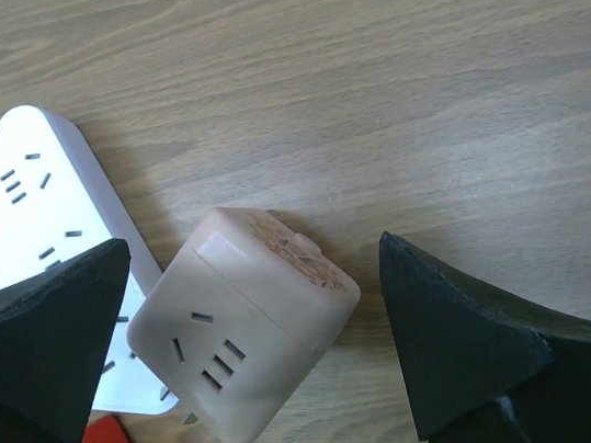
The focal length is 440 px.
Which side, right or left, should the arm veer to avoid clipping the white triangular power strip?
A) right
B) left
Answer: A)
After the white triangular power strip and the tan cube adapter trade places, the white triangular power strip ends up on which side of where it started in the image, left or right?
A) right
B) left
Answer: A)
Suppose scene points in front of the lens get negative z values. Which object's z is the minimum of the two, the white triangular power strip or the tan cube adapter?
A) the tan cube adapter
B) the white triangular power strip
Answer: B)
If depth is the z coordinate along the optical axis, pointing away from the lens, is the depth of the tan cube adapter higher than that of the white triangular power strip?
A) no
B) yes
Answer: A)
